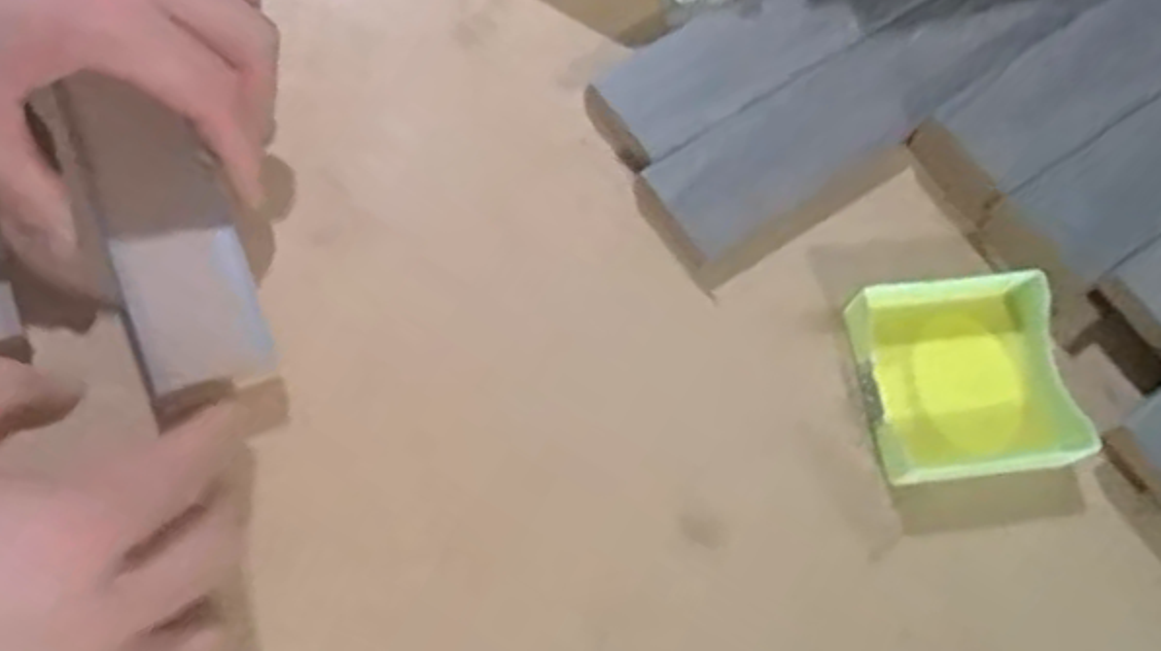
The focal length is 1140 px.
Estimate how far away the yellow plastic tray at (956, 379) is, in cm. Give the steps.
Edge pixels: (876, 458), (1096, 429)
True size ≈ 7.5 cm
Size in pixels = sqrt((1096 - 876)^2 + (458 - 429)^2) = 222 px
Depth = focal length * true size / size in pixels = 1140 * 7.5 / 222 = 38.5 cm
